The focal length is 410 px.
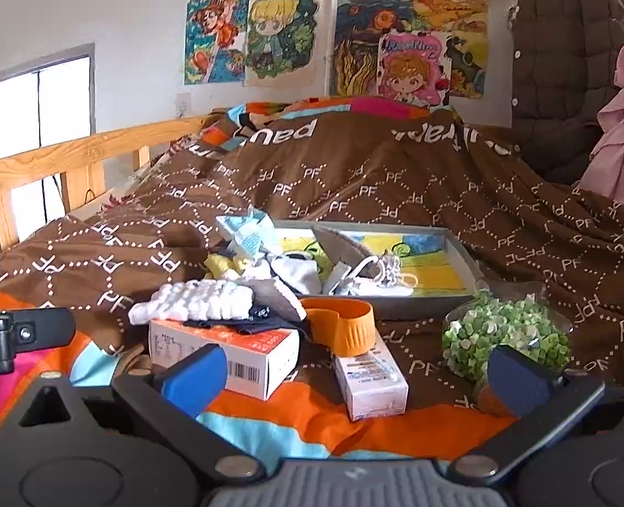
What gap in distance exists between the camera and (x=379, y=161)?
2.783ft

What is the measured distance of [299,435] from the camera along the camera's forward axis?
0.317 m

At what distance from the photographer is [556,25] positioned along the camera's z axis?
2.542 feet

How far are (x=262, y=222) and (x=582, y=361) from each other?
413mm

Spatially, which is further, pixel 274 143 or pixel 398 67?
pixel 398 67

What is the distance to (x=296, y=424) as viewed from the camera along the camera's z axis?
32.5 cm

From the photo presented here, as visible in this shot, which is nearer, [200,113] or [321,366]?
[321,366]

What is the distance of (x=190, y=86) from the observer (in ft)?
4.653

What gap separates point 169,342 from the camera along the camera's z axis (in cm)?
36.3

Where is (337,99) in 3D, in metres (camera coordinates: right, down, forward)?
(0.062, -0.406, 1.028)

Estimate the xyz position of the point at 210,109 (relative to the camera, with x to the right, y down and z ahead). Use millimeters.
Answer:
(-389, -532, 1434)

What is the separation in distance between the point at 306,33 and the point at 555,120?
2.871 ft

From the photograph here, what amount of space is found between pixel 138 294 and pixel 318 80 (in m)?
1.109

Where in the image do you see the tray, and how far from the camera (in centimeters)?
(454,252), 63.5 centimeters

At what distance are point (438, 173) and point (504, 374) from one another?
776mm

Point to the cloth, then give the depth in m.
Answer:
(193, 300), 0.369 m

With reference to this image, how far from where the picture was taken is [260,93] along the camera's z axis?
1.377 meters

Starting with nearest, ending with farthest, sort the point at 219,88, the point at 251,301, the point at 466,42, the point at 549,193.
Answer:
the point at 251,301 < the point at 549,193 < the point at 466,42 < the point at 219,88

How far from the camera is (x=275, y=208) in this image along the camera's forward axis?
78.1cm
